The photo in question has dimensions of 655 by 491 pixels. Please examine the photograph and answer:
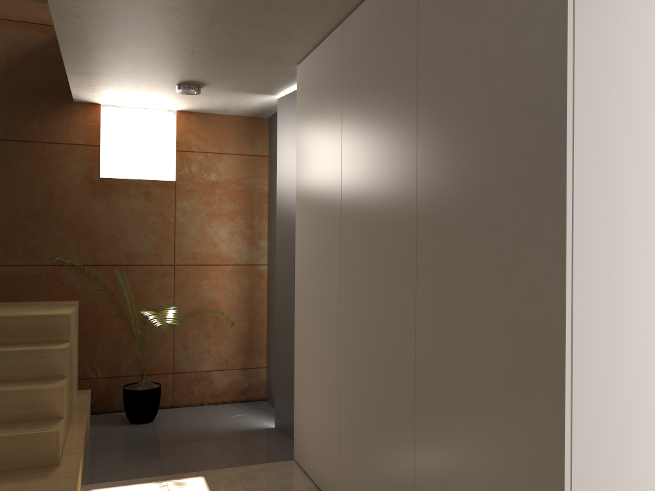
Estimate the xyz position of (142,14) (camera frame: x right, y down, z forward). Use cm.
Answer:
(-92, -115, 300)

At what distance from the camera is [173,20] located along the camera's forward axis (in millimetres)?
3075

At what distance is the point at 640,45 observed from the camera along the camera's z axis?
1.60 metres

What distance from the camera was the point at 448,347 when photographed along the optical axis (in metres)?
2.05

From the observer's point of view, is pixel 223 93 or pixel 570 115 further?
pixel 223 93

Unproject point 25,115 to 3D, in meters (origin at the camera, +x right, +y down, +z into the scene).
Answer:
(-2.36, -1.02, 4.70)

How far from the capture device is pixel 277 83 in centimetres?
422

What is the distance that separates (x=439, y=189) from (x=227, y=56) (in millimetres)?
2059

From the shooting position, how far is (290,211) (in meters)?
4.34

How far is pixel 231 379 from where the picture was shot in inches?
207

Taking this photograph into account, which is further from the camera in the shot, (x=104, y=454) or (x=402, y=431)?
(x=104, y=454)

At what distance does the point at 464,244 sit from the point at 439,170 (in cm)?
31

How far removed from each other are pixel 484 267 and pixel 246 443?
2872 millimetres

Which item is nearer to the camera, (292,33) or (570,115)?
(570,115)

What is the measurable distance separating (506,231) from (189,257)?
378cm

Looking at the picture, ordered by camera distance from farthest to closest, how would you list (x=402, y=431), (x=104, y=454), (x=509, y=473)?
(x=104, y=454) > (x=402, y=431) > (x=509, y=473)

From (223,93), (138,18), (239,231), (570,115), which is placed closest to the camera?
(570,115)

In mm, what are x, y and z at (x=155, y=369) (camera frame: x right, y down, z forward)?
(-1439, 1044, 5031)

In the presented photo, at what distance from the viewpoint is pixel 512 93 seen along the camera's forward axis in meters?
1.73

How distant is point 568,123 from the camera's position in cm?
152

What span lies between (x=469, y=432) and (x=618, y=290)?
2.20 feet

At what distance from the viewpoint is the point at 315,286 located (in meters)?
3.39

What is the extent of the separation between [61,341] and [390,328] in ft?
7.99
